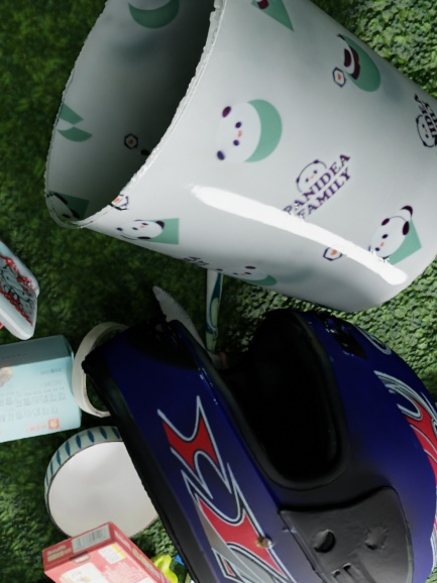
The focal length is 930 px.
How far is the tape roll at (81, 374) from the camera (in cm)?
83.5
